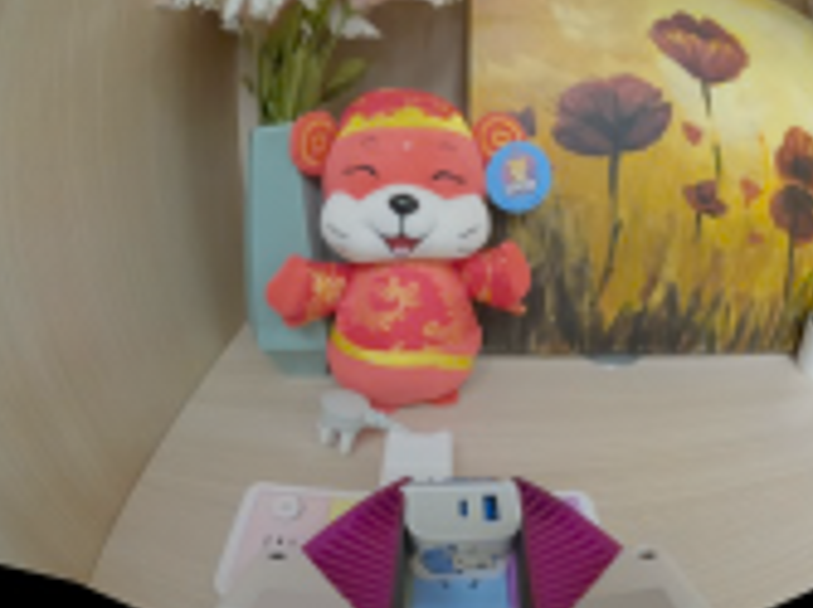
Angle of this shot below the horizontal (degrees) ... 28 deg
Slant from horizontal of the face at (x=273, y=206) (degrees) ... 82 deg
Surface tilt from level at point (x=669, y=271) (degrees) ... 79 deg
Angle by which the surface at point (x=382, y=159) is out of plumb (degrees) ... 33 deg
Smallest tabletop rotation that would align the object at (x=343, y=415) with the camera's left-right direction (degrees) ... 36 deg
